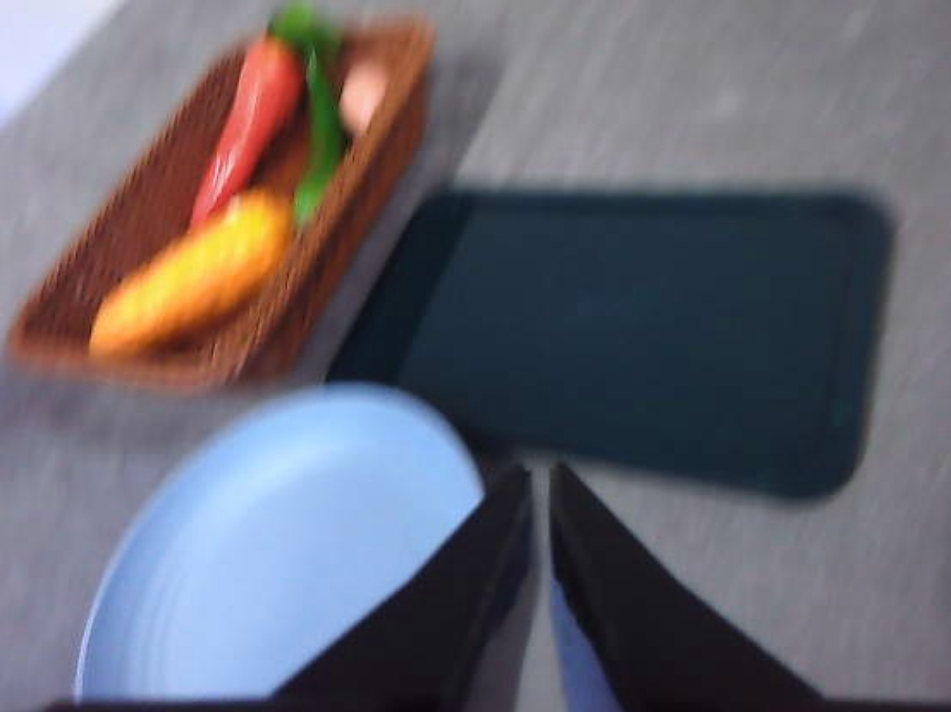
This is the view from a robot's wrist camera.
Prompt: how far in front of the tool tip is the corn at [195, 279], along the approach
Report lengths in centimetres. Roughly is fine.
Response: around 32 cm

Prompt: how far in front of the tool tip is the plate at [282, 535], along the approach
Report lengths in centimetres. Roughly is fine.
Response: around 19 cm

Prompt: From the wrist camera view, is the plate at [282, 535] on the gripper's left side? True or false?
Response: true

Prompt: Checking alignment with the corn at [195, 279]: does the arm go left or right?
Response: left

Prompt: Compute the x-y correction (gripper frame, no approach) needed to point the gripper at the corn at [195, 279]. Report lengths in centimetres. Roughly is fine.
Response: left by 20 cm, down by 8 cm

